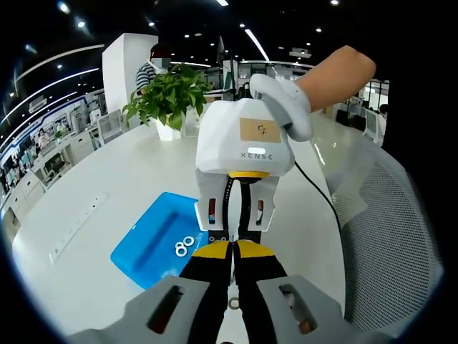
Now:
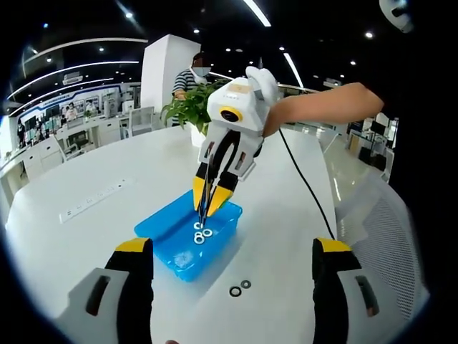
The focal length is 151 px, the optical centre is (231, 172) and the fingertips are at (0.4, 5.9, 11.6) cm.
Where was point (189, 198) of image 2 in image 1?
[164, 203]
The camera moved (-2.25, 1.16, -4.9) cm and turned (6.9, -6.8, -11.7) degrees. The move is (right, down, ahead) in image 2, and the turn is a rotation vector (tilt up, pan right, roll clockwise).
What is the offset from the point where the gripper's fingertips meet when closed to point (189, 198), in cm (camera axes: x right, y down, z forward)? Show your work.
Match in image 1: (164, 203)
Lens distortion: too large to triangulate
Estimated depth ≈ 31.2 cm
Right of the camera ≈ -9.0 cm
Down from the camera ≈ 5.7 cm
From the fingertips = (right, down, depth) - fingertips = (-9.0, 5.7, 31.2) - (0.4, 5.9, 11.6) = (-9.4, -0.2, 19.6) cm
Between the fingers? no
